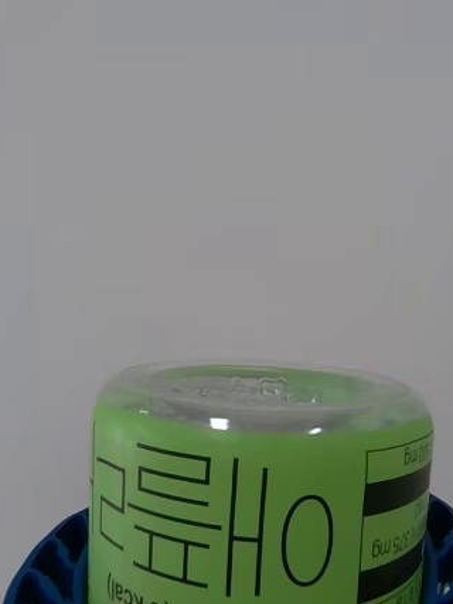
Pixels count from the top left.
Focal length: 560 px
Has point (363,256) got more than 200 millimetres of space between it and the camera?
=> yes
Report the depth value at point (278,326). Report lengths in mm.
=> 365 millimetres
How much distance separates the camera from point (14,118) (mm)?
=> 407 millimetres
